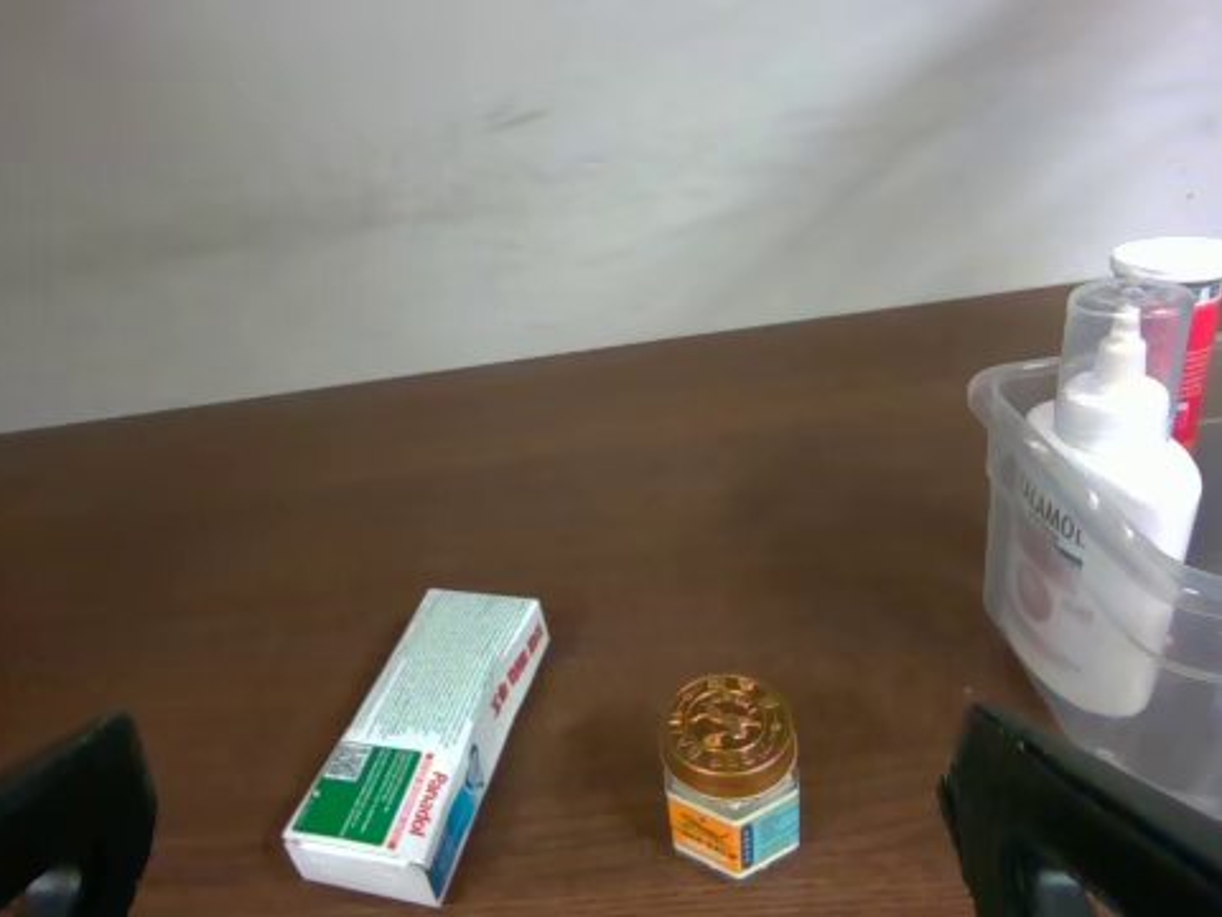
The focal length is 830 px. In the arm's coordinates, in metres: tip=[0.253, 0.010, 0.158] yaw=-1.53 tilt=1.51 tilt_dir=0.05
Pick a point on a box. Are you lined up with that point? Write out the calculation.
Box: at (378, 831)
Spot straight below the gripper: below the image
Offset right in the image ≈ -0.076 m
Offset up in the image ≈ 0.096 m
Image right, in the arm's axes = (cos(yaw), sin(yaw)) = (cos(-1.53), sin(-1.53)) = (0.041, -0.999)
Image up, in the arm's axes = (-sin(yaw), cos(yaw)) = (0.999, 0.041)
Move = offset right * image right + offset up * image up = -0.076 * (0.041, -0.999) + 0.096 * (0.999, 0.041) = (0.093, 0.080) m
Target = tip + move = (0.253, 0.010) + (0.093, 0.080) = (0.346, 0.090) m
Distance to move = sqrt(0.093^2 + 0.080^2) = 0.123 m
Lined up (within 0.02 m)? 0.123 >= 0.02, so no
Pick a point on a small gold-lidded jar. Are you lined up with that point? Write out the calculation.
Small gold-lidded jar: at (726, 727)
Spot straight below the gripper: below the image
Offset right in the image ≈ 0.032 m
Offset up in the image ≈ 0.105 m
Image right, in the arm's axes = (cos(yaw), sin(yaw)) = (cos(-1.53), sin(-1.53)) = (0.041, -0.999)
Image up, in the arm's axes = (-sin(yaw), cos(yaw)) = (0.999, 0.041)
Move = offset right * image right + offset up * image up = 0.032 * (0.041, -0.999) + 0.105 * (0.999, 0.041) = (0.106, -0.028) m
Target = tip + move = (0.253, 0.010) + (0.106, -0.028) = (0.359, -0.018) m
Distance to move = sqrt(0.106^2 + (-0.028)^2) = 0.110 m
Lined up (within 0.02 m)? 0.110 >= 0.02, so no
